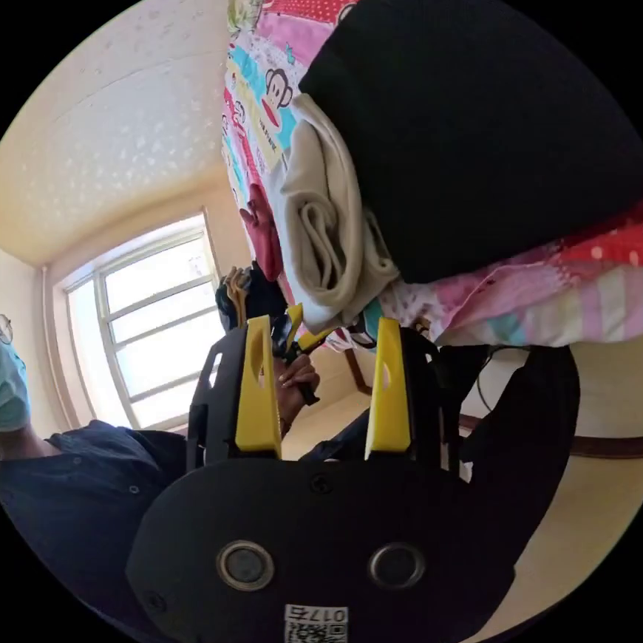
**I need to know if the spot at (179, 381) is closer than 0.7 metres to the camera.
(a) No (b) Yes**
a

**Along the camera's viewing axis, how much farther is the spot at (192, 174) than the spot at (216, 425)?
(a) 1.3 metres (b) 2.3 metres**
a

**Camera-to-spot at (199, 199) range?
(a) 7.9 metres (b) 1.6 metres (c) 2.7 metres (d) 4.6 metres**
b

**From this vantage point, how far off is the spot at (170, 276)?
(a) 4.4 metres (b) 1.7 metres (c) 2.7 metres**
b

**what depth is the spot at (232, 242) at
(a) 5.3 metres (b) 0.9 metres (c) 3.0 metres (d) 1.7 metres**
d

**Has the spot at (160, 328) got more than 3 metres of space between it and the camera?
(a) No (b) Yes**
a

